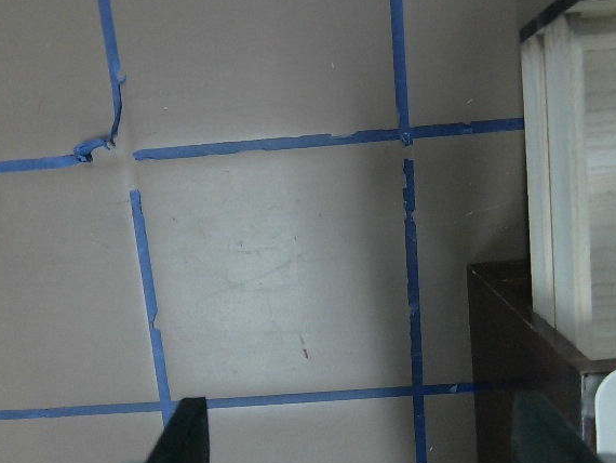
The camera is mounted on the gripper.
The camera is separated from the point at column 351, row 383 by 466 mm.
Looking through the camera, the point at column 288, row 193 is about 435 mm away.
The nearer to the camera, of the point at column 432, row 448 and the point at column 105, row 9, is the point at column 105, row 9.
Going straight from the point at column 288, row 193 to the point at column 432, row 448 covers 279 mm.
